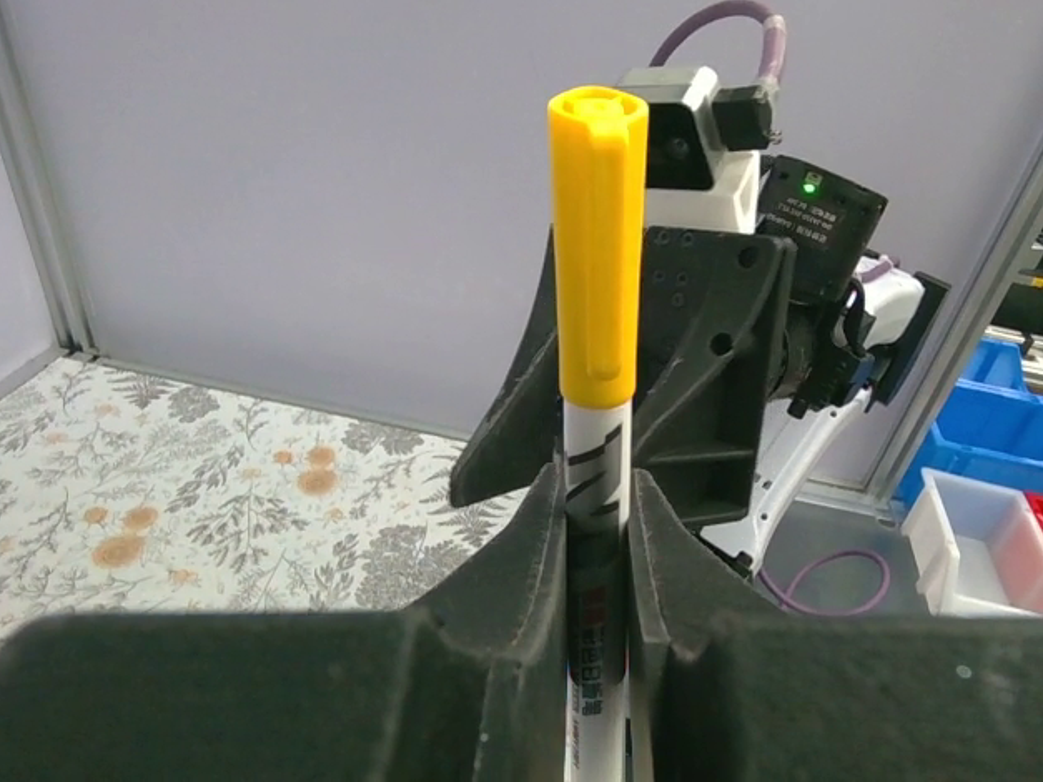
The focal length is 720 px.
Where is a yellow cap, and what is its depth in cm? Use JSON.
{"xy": [598, 117], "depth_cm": 7.8}
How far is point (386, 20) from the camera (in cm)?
67.4
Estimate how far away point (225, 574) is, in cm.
64.3
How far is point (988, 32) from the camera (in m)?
0.62
